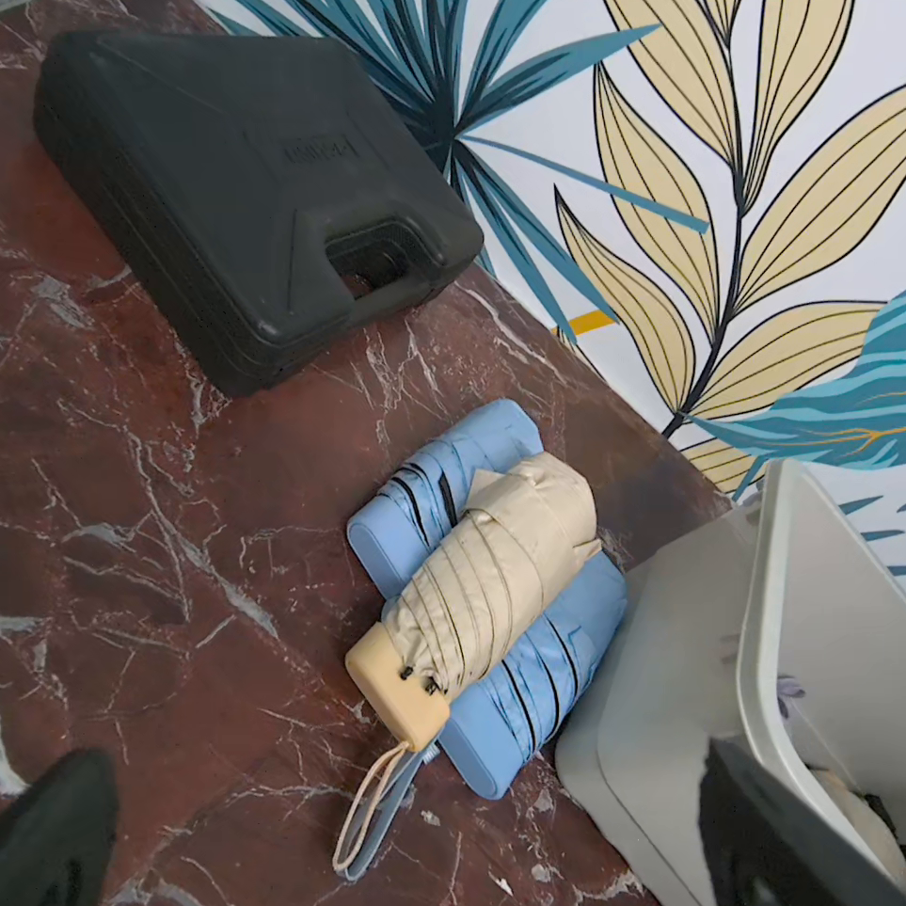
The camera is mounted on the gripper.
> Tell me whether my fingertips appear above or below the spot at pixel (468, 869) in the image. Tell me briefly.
The fingertips appear above the spot at pixel (468, 869) in the image.
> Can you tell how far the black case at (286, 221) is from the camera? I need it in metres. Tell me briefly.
Roughly 0.34 m.
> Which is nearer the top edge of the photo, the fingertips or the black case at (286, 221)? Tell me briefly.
The black case at (286, 221) is nearer the top of the photo than the fingertips.
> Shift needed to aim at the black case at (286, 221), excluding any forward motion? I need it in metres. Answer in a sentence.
Shift 0.06 m to the left and 0.02 m up.
